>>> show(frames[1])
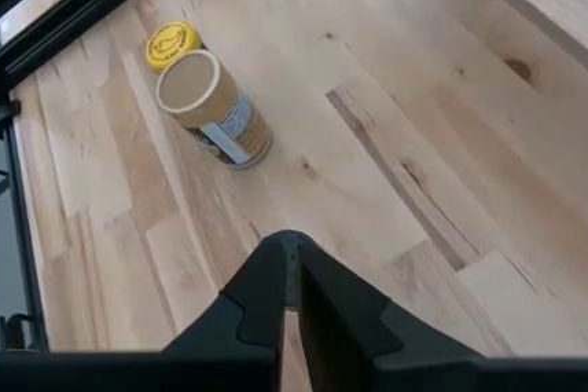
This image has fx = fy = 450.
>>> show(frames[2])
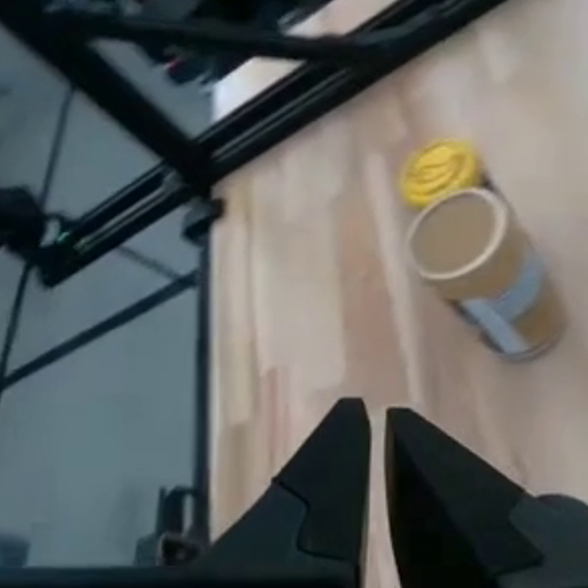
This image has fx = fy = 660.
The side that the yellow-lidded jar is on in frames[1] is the left.
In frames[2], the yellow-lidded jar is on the right.
